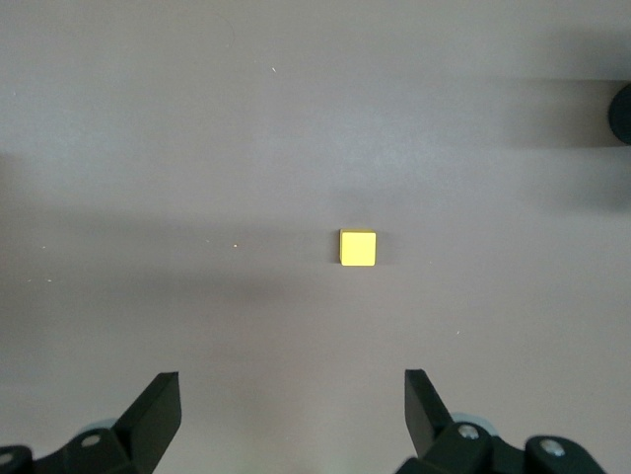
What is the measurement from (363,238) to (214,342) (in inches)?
11.96

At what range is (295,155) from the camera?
1.929ft

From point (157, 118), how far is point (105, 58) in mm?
114

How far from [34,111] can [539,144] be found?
0.778 meters

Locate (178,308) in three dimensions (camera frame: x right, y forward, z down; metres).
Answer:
(-0.229, 0.626, 0.115)

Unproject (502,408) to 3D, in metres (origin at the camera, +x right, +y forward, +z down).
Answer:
(0.317, 0.650, 0.292)

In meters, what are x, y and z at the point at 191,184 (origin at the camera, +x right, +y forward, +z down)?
(-0.197, 0.595, -0.085)

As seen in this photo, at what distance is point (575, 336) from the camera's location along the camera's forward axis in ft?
2.065

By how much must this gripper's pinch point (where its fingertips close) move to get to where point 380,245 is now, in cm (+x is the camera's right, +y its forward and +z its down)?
(11.0, 44.5, -4.9)

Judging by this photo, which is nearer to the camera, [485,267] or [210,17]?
[210,17]

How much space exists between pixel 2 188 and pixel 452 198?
0.708m

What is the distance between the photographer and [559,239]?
1.984ft

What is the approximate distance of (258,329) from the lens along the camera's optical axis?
63.1 centimetres

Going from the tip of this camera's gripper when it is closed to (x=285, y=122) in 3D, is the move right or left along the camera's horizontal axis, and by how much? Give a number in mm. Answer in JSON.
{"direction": "left", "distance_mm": 39}

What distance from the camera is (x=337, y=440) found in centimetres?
66.2

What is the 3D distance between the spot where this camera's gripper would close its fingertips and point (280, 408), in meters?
0.543

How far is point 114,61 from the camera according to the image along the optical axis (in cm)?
56.7

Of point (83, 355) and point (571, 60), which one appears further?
point (83, 355)

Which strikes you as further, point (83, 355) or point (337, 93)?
point (83, 355)

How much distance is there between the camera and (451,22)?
1.826 ft

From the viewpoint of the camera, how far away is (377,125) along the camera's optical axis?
0.580 m

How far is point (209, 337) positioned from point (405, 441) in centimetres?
38.5

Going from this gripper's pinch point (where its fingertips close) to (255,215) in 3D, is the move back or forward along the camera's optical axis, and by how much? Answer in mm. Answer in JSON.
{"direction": "forward", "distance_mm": 439}

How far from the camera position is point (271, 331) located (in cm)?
63.1

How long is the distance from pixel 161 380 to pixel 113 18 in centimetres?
59.9
